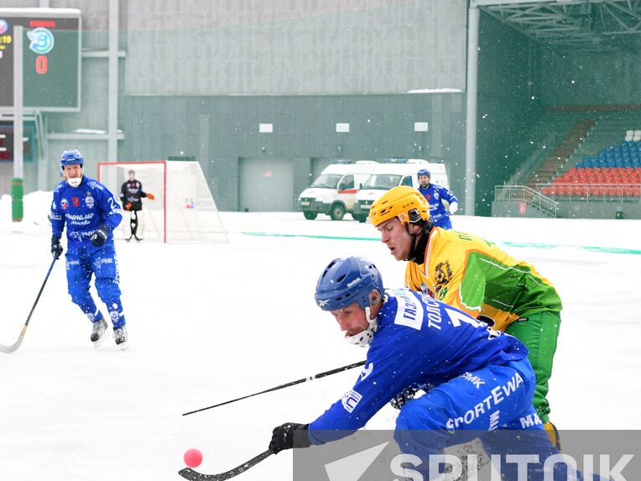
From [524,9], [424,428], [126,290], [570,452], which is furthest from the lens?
[524,9]

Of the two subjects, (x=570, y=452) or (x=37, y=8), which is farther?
(x=37, y=8)

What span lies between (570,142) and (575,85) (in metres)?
2.58

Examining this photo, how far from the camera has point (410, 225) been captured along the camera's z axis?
4183mm

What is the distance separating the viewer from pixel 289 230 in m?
26.1

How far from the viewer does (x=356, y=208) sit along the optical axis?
1189 inches

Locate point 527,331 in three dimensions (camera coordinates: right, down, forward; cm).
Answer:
(83, 37, 447)

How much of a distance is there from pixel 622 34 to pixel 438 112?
703 cm

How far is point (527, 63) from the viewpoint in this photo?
125 feet

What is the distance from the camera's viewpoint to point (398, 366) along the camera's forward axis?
3.41m

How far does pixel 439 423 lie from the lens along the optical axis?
11.1ft

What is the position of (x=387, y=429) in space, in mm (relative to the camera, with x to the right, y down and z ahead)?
(318, 904, 5272)

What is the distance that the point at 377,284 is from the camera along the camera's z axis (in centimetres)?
335

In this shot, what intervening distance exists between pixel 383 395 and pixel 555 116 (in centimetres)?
3655

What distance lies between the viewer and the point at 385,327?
3390 millimetres

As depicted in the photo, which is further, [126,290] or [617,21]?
[617,21]

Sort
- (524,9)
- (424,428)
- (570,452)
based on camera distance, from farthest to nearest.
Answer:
(524,9)
(570,452)
(424,428)

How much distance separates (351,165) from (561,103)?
1067 cm

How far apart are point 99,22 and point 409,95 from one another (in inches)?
438

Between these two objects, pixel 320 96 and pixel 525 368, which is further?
pixel 320 96

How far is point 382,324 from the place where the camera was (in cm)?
341

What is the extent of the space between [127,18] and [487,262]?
34.8 m

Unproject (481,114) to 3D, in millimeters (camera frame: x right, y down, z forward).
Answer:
(5039, -3957, 34930)
